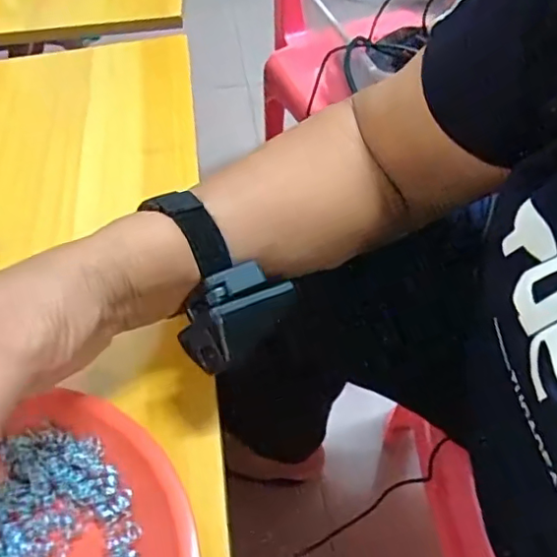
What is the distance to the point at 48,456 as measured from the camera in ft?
0.97

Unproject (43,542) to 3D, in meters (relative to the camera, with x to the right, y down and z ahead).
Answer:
(-0.114, 0.128, 0.279)

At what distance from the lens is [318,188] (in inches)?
12.85

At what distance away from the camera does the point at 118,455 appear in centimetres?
28.9

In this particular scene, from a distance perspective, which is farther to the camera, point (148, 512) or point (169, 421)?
point (169, 421)

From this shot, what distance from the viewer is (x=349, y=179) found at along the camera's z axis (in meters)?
0.33

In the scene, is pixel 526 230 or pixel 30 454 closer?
pixel 526 230

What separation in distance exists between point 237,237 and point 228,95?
3.558 ft

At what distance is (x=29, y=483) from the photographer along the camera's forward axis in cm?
29.3

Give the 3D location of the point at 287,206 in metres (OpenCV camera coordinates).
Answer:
(0.005, -0.040, 0.318)

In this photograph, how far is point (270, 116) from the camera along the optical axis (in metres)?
0.91

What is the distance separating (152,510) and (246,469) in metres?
0.52

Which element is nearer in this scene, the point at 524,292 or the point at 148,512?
the point at 524,292

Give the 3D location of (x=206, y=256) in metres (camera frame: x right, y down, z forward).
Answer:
(-0.037, -0.011, 0.290)

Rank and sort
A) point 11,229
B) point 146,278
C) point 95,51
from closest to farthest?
point 146,278 < point 11,229 < point 95,51

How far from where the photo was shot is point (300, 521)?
0.77 metres

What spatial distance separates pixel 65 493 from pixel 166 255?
132 millimetres

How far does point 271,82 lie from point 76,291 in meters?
0.70

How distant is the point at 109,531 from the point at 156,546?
0.03 m

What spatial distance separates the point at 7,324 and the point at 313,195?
176 millimetres

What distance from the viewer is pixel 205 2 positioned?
1336mm

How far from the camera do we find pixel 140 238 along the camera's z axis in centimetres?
27.8

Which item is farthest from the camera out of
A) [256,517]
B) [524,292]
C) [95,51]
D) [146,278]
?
[256,517]
